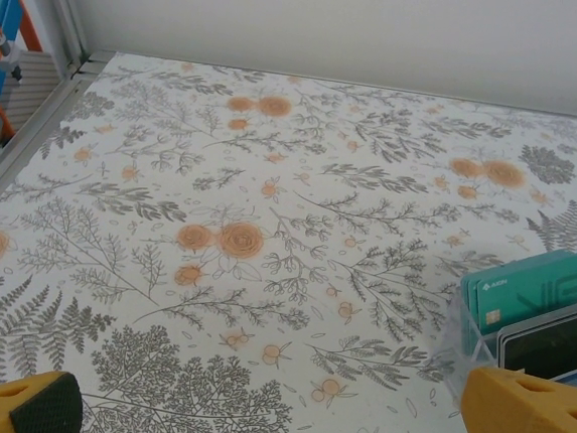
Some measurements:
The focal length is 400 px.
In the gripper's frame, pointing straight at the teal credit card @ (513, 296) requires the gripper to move down.
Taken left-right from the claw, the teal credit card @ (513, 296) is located 0.161 m to the right.
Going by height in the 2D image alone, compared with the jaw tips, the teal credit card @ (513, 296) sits higher.
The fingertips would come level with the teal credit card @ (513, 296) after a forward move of 0.149 m.
